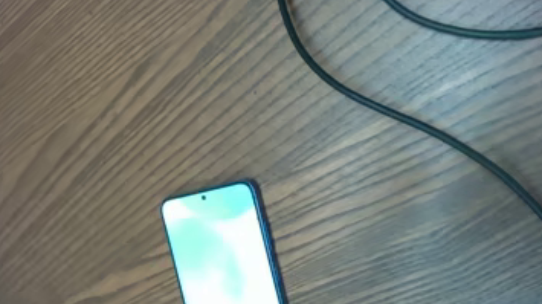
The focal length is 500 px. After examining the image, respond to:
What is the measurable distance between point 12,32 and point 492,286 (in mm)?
398

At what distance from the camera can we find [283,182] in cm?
32.3

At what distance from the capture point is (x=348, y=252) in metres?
0.309

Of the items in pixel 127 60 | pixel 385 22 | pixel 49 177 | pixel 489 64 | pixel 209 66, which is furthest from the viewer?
pixel 49 177

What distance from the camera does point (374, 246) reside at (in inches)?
11.92

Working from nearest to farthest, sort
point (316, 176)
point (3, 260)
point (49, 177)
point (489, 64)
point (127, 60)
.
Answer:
point (489, 64), point (316, 176), point (127, 60), point (49, 177), point (3, 260)

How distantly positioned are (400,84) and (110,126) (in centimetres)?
21.4

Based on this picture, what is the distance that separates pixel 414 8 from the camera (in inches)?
11.24

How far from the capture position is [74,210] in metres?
0.394

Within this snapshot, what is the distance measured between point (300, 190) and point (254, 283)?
0.070 meters

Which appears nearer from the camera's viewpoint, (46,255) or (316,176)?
(316,176)

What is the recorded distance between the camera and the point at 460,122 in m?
0.279

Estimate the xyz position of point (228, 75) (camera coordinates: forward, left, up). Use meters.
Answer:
(0.334, 0.028, 0.051)

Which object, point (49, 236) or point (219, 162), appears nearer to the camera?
point (219, 162)

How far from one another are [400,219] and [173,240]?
15.8 centimetres

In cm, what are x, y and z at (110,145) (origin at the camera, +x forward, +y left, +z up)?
(37.6, 11.9, 0.4)

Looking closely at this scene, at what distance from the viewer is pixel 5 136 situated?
1.372 feet

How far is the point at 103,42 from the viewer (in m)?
0.373

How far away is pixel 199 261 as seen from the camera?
0.343 meters

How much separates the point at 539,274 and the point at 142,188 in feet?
0.875

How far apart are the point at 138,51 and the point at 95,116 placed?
0.062 meters

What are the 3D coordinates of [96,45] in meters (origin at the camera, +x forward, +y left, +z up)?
(0.376, 0.128, 0.079)

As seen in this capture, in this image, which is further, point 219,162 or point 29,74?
point 29,74
